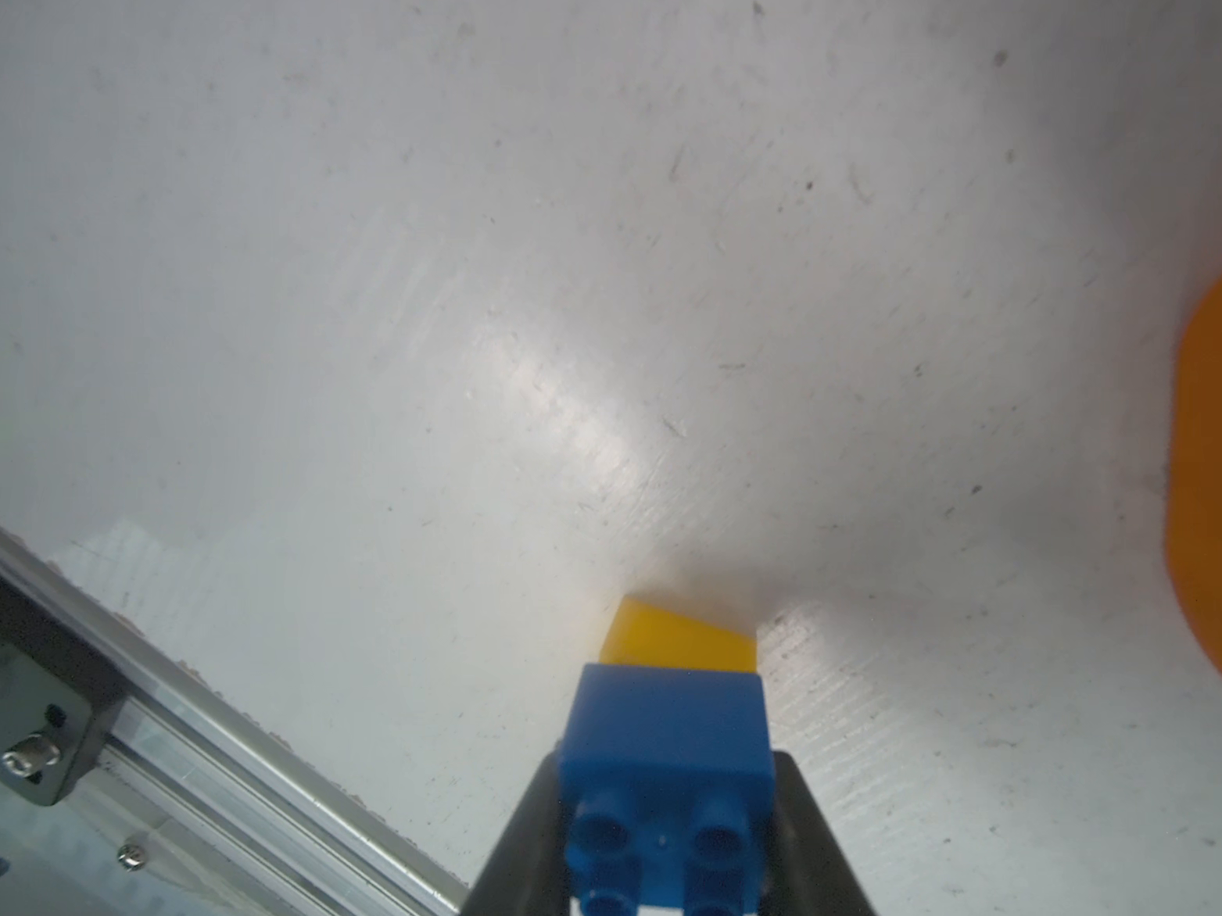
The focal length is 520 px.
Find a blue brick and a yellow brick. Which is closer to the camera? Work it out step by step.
Blue brick: pixel (666, 717), depth ≈ 8.3 cm
Yellow brick: pixel (678, 635), depth ≈ 11.1 cm
Compare the depths: 8.3 < 11.1
Answer: blue brick
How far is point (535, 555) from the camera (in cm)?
11.5
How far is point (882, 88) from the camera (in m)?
0.076
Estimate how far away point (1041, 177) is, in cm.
7.6
